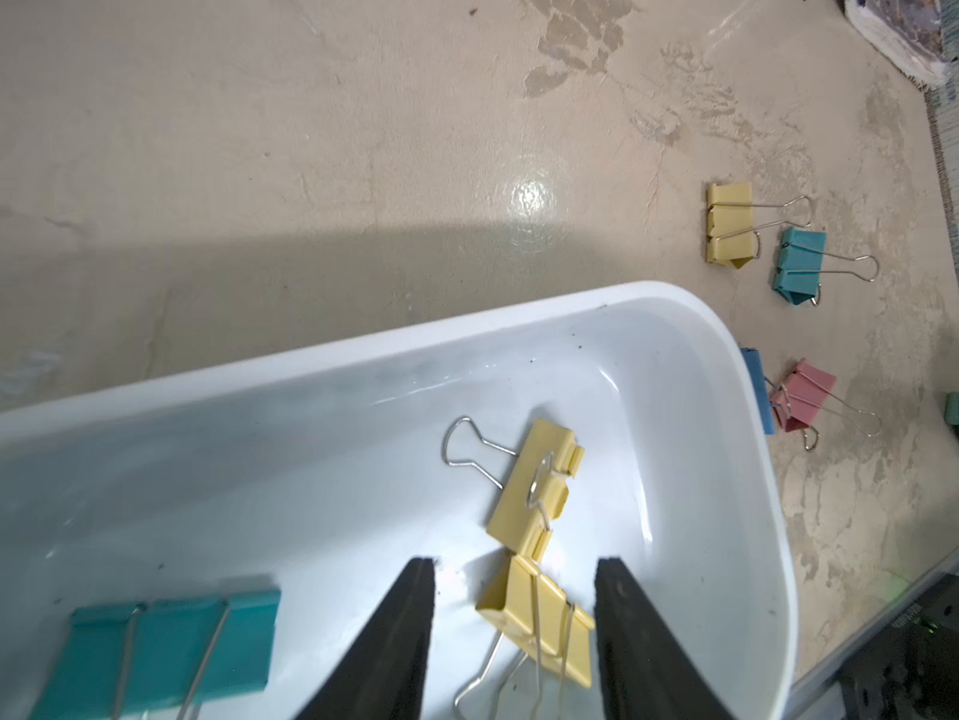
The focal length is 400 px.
Q1. How long does the pink clip measure from end to end?
A1. Around 51 millimetres, longest side.

Q2. Report the depth value at the pink clip.
A2. 289 millimetres or so.

